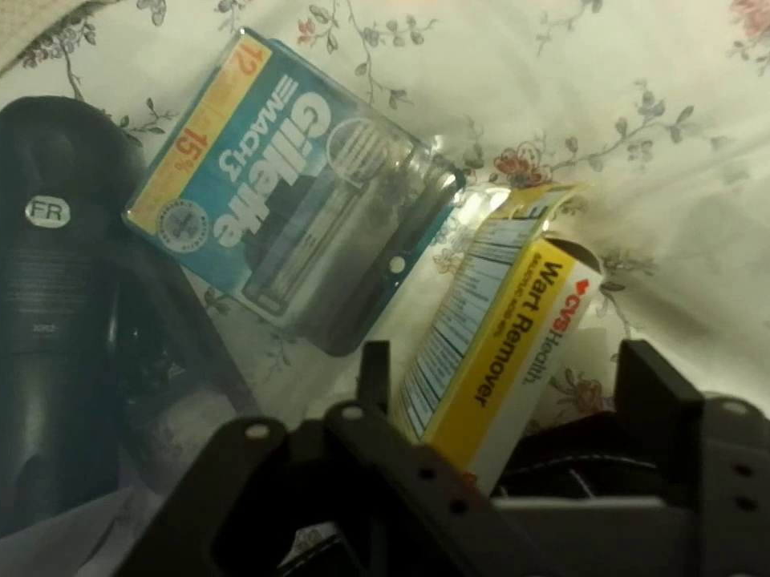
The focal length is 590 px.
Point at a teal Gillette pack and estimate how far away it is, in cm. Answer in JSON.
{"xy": [293, 199], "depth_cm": 22.7}
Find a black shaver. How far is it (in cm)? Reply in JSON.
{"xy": [65, 167], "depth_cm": 23.3}
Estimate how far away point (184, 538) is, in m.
0.086
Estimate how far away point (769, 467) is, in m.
0.093
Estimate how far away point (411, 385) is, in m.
0.229
